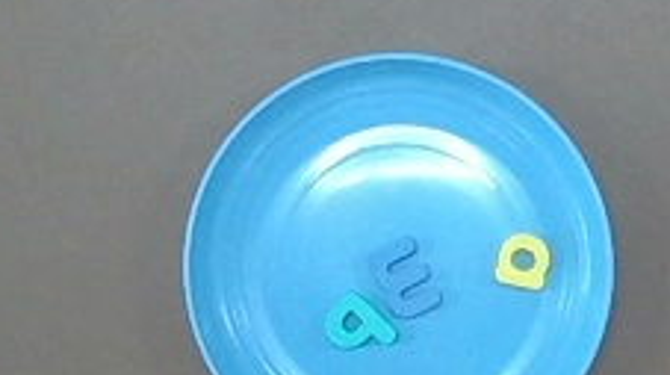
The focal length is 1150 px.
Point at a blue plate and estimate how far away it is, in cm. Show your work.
Pixel: (396, 243)
Edges: (187, 267), (612, 267)
Size in the image = 612 − 187 = 425 px
True size ≈ 19.6 cm
Depth = focal length × true size ÷ size in the image = 1150 × 19.6 ÷ 425 = 53.0 cm
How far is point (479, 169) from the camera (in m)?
0.542
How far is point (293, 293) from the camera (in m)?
0.547
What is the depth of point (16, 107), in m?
0.548
